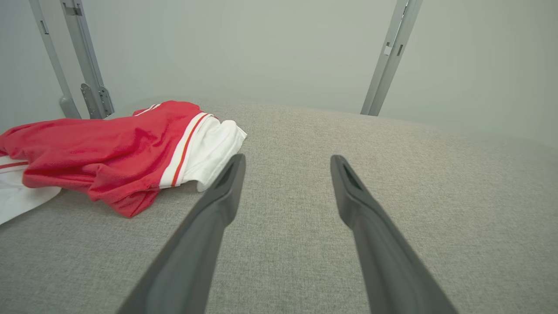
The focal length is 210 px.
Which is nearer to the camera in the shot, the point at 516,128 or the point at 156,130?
the point at 156,130

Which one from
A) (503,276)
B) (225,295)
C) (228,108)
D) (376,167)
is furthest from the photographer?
(228,108)

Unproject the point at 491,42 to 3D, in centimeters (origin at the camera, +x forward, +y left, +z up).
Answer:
(64.4, -68.2, 34.7)

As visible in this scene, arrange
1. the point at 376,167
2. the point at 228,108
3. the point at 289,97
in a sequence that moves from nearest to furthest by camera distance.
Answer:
the point at 376,167 < the point at 228,108 < the point at 289,97

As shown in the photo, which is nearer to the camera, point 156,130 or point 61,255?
point 61,255

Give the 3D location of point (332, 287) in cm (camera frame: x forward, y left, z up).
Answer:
(17.2, -4.4, -11.3)

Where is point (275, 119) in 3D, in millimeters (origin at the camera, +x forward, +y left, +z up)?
(394, 6, 56)

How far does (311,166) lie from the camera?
0.286 meters

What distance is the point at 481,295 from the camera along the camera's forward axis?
0.577 feet

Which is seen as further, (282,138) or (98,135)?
(282,138)

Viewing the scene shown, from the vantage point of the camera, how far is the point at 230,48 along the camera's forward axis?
69.0 cm

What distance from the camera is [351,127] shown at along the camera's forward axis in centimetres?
40.1

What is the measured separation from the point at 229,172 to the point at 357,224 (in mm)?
55

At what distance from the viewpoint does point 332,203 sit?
23.7cm

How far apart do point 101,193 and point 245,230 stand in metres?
0.132

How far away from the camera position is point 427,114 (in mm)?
795

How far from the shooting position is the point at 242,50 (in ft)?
2.268

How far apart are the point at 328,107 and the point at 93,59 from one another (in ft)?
2.797

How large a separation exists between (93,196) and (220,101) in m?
0.309

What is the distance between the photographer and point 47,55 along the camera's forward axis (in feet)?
1.849

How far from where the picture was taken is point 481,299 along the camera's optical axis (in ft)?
0.570

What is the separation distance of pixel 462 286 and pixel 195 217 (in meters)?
0.243

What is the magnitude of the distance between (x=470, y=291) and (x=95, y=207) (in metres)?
0.358
